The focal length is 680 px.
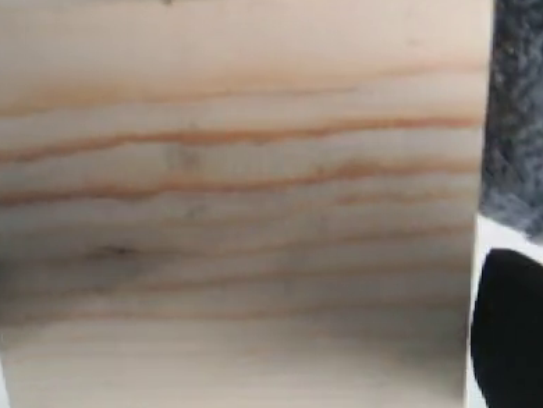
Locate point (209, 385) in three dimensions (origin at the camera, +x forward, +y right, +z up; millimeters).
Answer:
(118, -11, -30)

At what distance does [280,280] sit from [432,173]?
0.094 feet

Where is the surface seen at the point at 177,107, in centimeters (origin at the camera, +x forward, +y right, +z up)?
(9.8, -1.4, 1.4)

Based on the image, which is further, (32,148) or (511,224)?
(511,224)

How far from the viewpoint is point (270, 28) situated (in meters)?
0.093

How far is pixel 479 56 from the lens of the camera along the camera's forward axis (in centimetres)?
9.3

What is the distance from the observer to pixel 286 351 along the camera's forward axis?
0.115m

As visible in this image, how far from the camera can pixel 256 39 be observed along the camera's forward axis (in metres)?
0.093

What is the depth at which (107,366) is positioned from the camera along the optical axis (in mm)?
117

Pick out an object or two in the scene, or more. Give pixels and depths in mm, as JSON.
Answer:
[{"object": "cube", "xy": [226, 181], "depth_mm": 103}]

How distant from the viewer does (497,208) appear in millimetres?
130

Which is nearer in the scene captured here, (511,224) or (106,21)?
(106,21)

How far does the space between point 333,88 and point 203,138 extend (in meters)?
0.020

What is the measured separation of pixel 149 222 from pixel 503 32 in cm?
6.4

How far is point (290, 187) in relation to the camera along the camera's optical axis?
10.3 centimetres

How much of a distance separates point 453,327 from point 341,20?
0.052 m

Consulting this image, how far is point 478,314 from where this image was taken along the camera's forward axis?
0.124 meters
